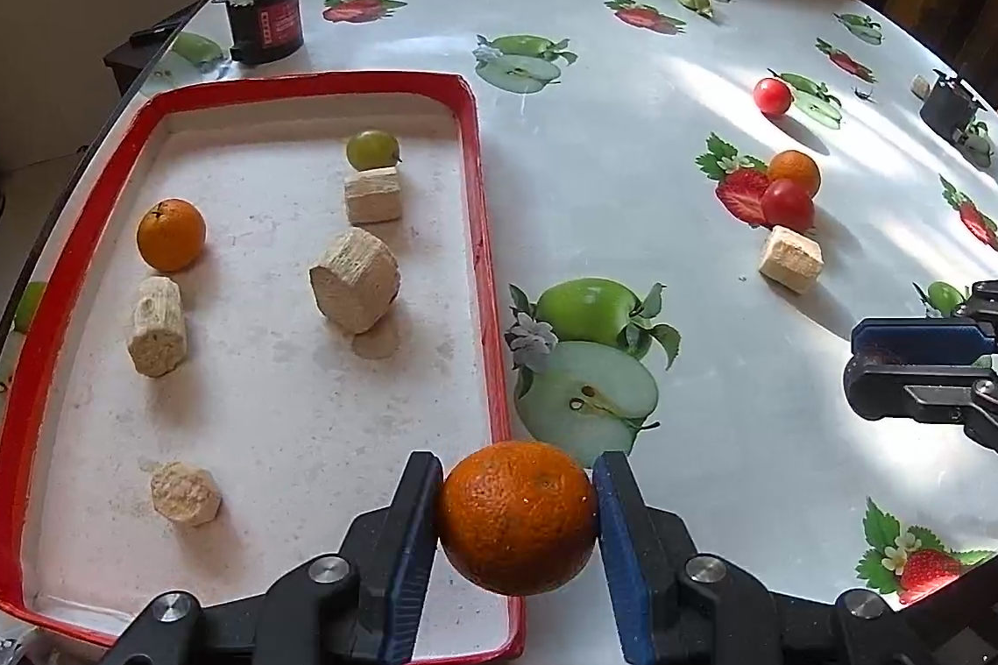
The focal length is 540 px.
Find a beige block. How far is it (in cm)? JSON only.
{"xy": [793, 261], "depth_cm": 24.9}
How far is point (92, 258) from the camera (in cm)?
21.0
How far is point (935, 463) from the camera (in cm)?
21.5
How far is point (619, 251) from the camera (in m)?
0.27
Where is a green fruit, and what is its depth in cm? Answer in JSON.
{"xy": [578, 308], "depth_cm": 24.4}
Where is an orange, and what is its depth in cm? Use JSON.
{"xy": [515, 518], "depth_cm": 10.1}
